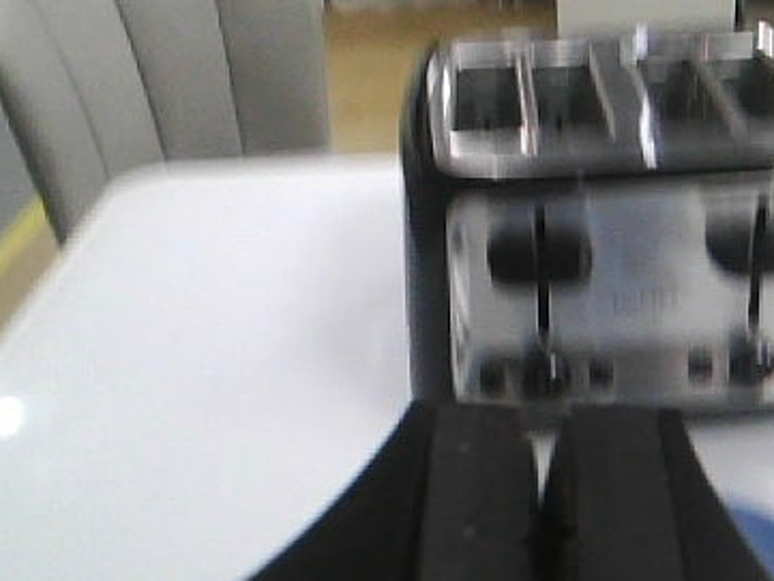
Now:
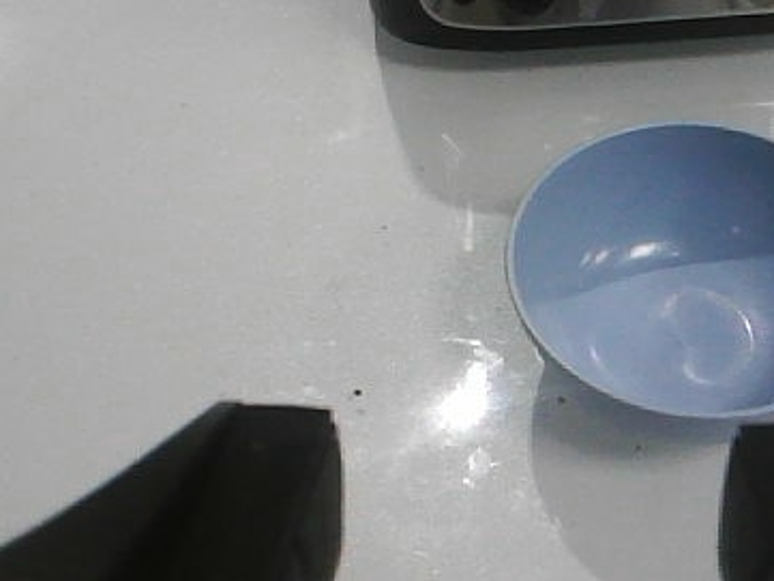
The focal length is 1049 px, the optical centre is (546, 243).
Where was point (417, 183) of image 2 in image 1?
hidden
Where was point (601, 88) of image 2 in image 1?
hidden
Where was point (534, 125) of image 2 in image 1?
hidden
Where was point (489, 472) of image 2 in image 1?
out of view
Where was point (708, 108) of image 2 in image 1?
hidden
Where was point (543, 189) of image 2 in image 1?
hidden
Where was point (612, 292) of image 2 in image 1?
out of view
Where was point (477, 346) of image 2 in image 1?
out of view
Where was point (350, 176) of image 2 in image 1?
hidden
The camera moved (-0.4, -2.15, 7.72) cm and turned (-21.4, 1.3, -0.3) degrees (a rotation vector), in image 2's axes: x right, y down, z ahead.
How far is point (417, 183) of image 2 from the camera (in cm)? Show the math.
Same point in image 1: hidden, so can't triangulate
Depth ~ 47.3 cm
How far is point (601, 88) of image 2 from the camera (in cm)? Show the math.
Same point in image 1: hidden, so can't triangulate
Depth ~ 51.1 cm
